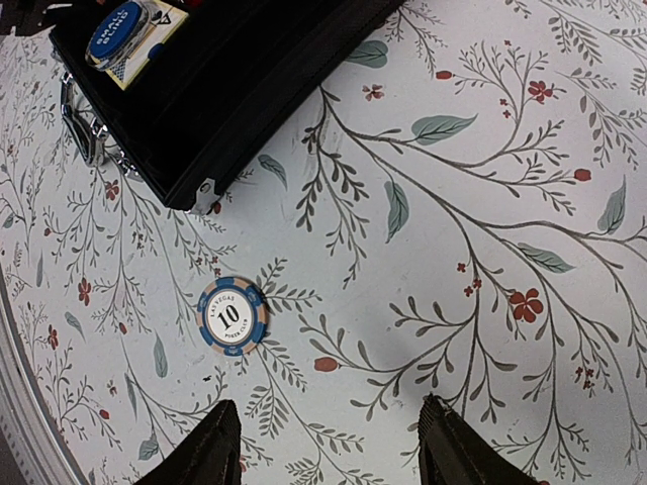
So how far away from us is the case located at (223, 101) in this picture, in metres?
Roughly 0.177 m.
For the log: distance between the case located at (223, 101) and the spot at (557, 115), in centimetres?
About 17.7 cm.
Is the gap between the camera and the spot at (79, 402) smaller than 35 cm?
yes
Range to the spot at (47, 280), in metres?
That's 0.215 m.
